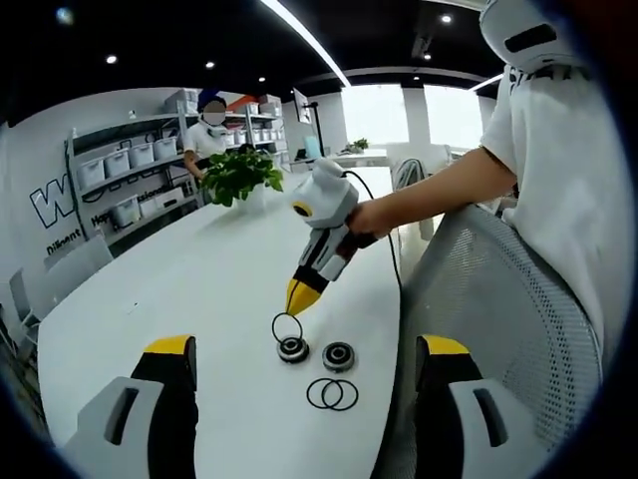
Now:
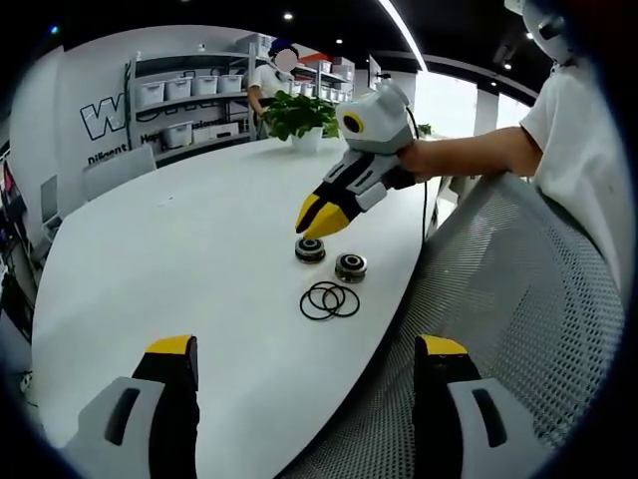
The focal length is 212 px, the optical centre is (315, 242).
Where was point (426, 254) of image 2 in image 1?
[406, 305]
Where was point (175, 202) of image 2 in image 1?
[142, 307]
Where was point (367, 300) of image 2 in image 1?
[364, 385]
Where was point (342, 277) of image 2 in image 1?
[333, 371]
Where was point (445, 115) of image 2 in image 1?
[376, 124]
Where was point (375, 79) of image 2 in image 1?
[303, 111]
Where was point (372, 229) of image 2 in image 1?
[346, 299]
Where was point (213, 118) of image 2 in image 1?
[157, 186]
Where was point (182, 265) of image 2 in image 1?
hidden
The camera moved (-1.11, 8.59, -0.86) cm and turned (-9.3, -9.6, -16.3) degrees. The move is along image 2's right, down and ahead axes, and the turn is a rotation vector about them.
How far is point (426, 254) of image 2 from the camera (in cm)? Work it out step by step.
In image 1: (406, 305)
Lens distortion: too large to triangulate
Depth ≈ 32.1 cm
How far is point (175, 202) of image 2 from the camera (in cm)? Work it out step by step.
In image 1: (142, 307)
Lens distortion: too large to triangulate
Depth ≈ 47.5 cm
